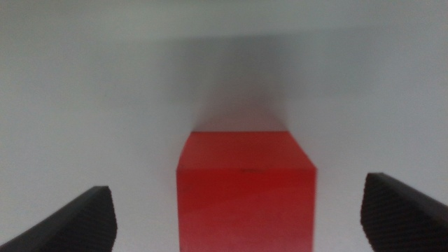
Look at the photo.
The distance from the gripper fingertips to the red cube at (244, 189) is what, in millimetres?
13 mm
